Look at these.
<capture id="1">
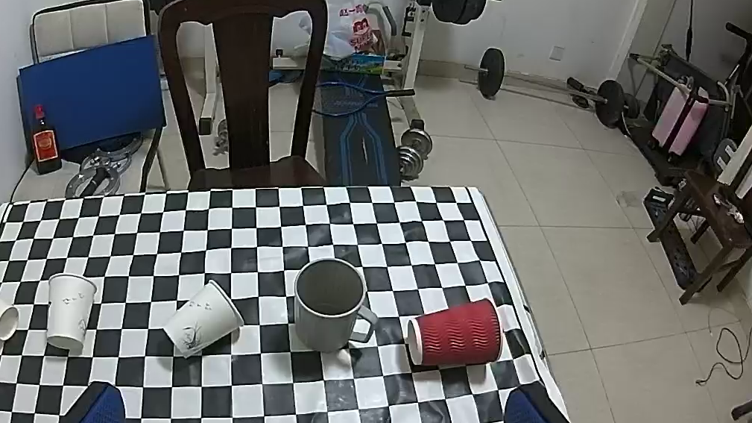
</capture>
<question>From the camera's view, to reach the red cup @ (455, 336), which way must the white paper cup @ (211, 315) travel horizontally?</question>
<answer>right</answer>
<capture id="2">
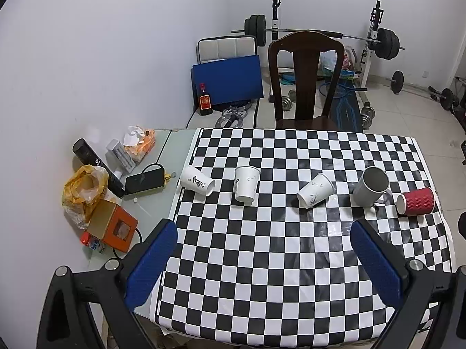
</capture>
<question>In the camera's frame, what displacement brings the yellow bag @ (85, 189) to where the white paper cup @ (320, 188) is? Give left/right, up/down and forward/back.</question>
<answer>right: 61.2 centimetres, up: 0.4 centimetres, forward: 12.6 centimetres</answer>
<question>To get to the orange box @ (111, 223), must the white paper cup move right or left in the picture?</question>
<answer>left</answer>
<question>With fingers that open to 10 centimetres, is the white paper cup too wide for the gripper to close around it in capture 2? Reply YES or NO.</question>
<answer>NO</answer>
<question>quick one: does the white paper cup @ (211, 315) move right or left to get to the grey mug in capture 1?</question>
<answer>right</answer>
